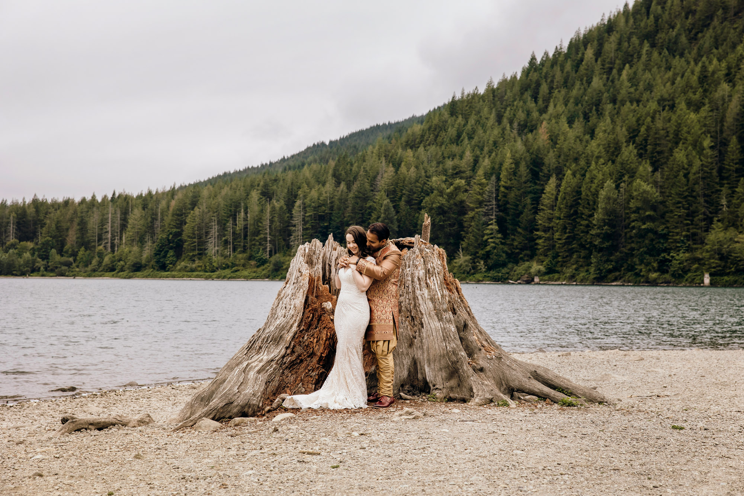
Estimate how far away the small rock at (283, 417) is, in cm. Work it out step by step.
Edge pixels: (271, 421), (293, 413)
Actual size ≈ 35.5 cm
Size in pixels = √((293 - 271)² + (421 - 413)²) = 23 px
Focal length ≈ 500 px
Depth = focal length × actual size / size in pixels = 500 × 35.5 / 23 = 771.7 cm
